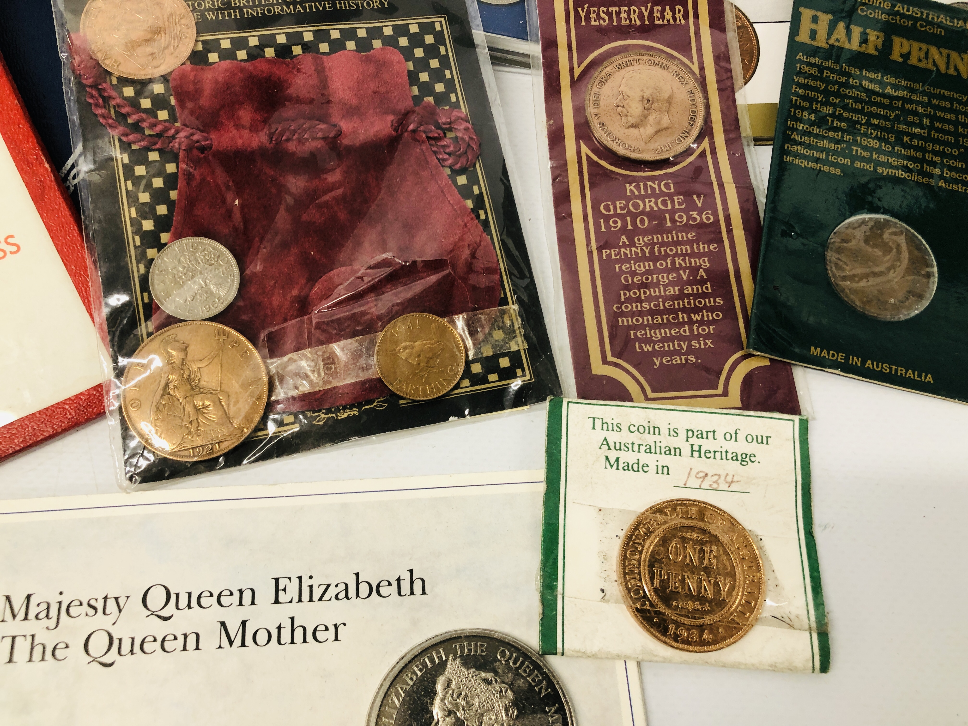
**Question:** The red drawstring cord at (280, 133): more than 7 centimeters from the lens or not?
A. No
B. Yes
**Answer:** B

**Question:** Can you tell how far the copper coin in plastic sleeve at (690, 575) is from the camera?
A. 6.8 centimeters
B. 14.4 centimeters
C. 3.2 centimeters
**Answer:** B

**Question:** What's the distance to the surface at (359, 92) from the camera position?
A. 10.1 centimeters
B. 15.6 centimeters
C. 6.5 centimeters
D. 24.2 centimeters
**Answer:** B

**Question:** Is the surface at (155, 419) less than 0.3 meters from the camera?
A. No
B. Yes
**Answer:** B

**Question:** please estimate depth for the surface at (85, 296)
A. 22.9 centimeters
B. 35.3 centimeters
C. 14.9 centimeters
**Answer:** C

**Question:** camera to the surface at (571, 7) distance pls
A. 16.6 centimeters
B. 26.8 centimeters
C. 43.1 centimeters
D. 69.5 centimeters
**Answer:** A

